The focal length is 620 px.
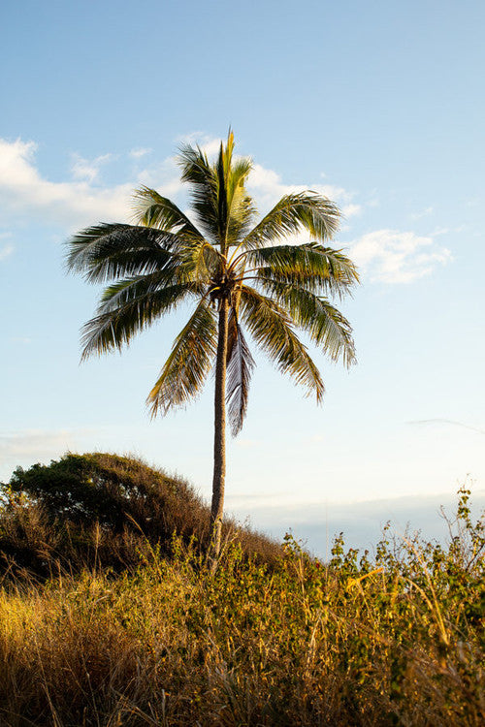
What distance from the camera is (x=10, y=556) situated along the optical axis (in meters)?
13.6

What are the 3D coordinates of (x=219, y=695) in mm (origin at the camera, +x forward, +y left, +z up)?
(3600, 133, -1939)

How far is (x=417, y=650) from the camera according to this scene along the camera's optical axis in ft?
9.47

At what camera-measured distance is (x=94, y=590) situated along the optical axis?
6543mm

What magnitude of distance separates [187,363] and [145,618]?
392 inches

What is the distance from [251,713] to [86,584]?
170 inches

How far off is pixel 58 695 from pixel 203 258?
32.6 ft

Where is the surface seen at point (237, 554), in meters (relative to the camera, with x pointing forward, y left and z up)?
(6.01, 0.05, -1.87)

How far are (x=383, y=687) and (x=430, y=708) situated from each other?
1.67 ft

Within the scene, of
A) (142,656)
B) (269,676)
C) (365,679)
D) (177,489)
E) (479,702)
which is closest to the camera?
(479,702)

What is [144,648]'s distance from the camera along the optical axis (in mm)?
4707

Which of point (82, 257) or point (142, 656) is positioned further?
point (82, 257)

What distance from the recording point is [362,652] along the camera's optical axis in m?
3.02

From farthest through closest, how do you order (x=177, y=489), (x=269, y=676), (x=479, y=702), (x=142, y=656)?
(x=177, y=489)
(x=142, y=656)
(x=269, y=676)
(x=479, y=702)

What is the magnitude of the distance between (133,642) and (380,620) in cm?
224

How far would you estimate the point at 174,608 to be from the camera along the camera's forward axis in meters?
5.54

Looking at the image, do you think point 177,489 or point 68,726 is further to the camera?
point 177,489

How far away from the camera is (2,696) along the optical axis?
16.3 ft

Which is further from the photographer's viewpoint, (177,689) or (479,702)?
(177,689)

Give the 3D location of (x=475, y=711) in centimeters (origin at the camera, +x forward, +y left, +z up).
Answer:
(207, -78, -117)

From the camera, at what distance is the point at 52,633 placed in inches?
217

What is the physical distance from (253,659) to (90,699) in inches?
62.5

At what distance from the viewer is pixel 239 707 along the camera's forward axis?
3.40 metres
